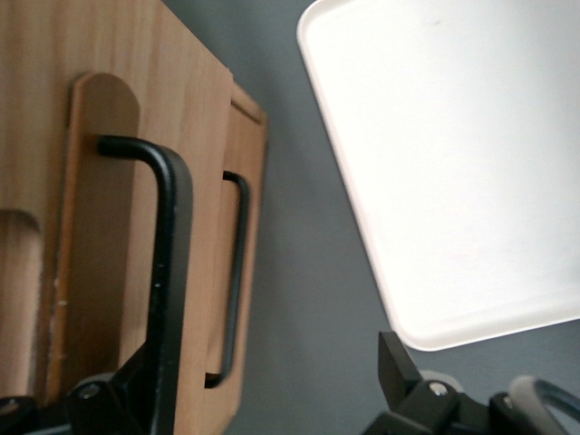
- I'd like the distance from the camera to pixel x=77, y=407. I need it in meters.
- Somewhere near 0.092m.
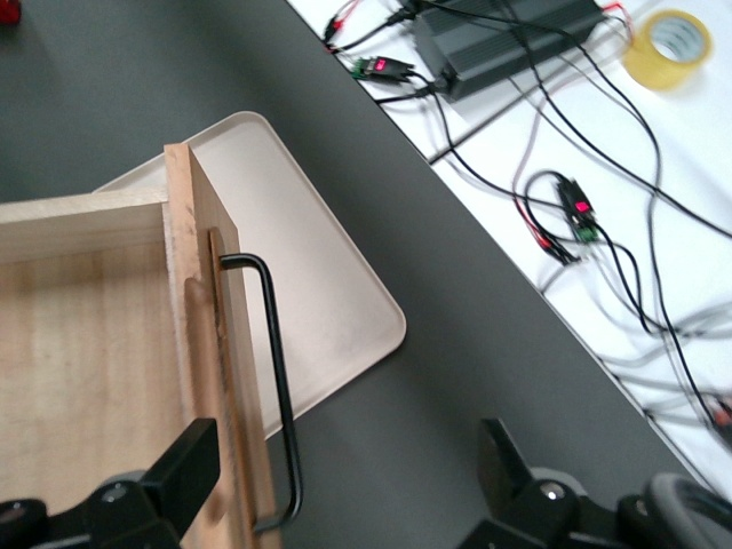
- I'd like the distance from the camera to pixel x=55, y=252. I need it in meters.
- Somewhere near 0.296m.
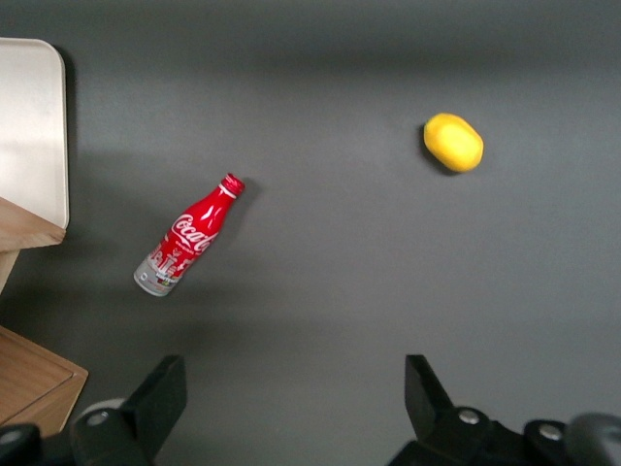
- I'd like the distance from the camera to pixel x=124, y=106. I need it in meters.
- Somewhere near 0.511m.
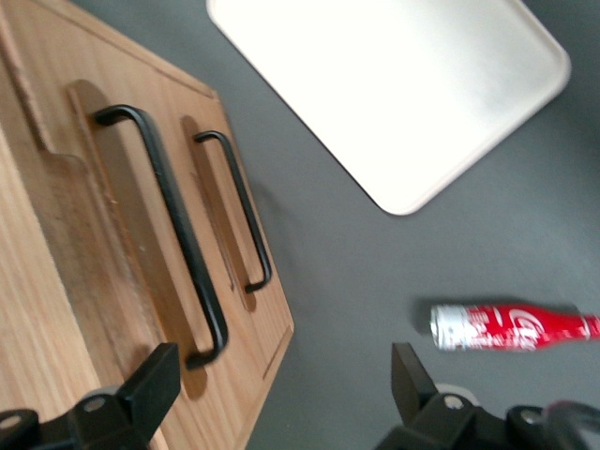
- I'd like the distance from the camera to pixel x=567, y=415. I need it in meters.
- Somewhere near 0.091m.
